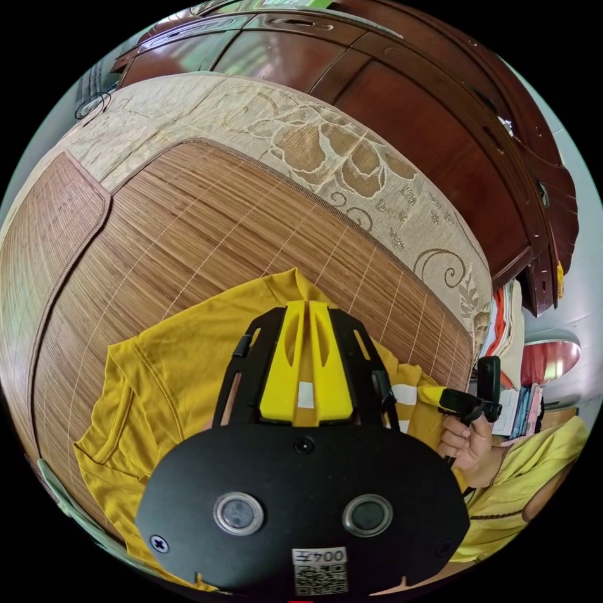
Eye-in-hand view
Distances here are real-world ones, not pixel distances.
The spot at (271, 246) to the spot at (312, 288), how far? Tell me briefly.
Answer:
I get 92 mm.
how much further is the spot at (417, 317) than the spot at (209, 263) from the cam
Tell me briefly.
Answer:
The gap is 105 mm.
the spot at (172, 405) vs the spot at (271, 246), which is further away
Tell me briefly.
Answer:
Probably the spot at (271, 246).
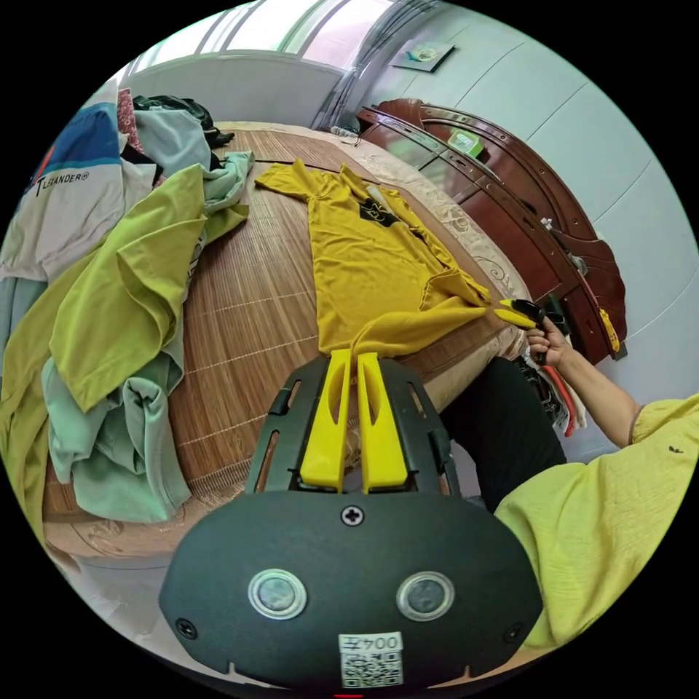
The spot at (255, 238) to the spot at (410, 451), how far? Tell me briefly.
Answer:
I get 486 mm.
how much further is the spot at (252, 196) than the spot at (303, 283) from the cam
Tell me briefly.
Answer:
The gap is 64 mm.
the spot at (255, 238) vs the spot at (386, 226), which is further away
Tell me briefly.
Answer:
Probably the spot at (386, 226).
